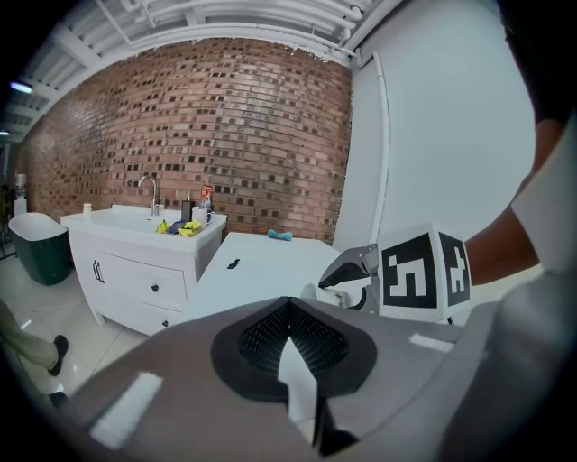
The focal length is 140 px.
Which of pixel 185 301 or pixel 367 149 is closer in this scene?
pixel 185 301

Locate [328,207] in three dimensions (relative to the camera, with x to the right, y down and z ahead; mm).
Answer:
(313, -174, 1026)

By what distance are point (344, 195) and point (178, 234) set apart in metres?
1.07

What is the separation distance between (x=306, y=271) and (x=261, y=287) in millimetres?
177

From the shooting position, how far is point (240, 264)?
0.41 m

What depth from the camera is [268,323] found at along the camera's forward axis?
0.08m

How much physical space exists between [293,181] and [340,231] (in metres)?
0.52

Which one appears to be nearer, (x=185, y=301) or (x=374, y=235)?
(x=185, y=301)

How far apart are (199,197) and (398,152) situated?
4.008 feet

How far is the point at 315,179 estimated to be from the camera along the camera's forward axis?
95.5 centimetres

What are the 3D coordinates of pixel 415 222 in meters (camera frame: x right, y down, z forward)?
(0.570, -0.036, 0.481)

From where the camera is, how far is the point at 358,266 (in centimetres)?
17.1

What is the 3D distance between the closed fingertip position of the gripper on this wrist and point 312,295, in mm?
137

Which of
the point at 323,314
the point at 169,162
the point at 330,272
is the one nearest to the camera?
the point at 323,314

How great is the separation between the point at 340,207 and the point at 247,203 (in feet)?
2.33

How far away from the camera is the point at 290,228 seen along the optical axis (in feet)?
3.25

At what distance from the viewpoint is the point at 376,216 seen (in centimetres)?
66.6

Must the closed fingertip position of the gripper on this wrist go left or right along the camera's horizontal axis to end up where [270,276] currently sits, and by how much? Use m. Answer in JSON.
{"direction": "left", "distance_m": 0.060}

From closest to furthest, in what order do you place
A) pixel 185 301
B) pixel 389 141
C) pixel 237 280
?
pixel 237 280 < pixel 185 301 < pixel 389 141

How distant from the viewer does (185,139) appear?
27.21 inches

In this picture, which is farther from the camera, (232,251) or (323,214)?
(323,214)

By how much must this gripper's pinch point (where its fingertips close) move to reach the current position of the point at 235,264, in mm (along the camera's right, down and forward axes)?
(-169, 52, 285)

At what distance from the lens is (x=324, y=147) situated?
918mm

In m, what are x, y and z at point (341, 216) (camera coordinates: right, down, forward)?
(0.414, -0.112, 1.023)

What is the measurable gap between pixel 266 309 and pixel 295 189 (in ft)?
3.02

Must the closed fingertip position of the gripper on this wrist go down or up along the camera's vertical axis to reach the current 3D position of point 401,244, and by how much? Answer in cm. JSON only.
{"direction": "up", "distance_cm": 4.2}

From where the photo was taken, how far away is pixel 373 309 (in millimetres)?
131
